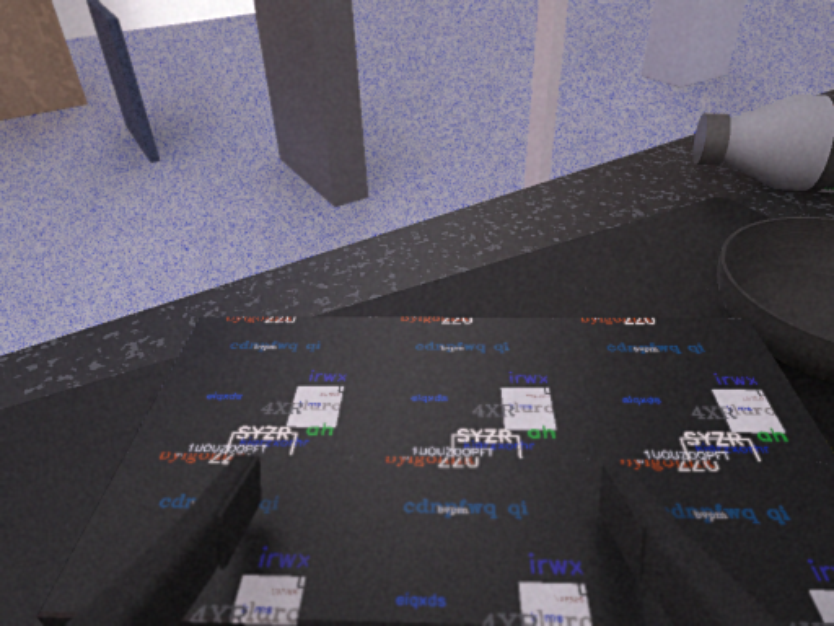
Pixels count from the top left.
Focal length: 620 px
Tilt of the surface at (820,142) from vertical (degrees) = 22
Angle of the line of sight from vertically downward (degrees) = 53
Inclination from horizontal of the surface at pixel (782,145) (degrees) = 76
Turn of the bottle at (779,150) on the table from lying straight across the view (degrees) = 12
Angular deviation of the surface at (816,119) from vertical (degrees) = 49
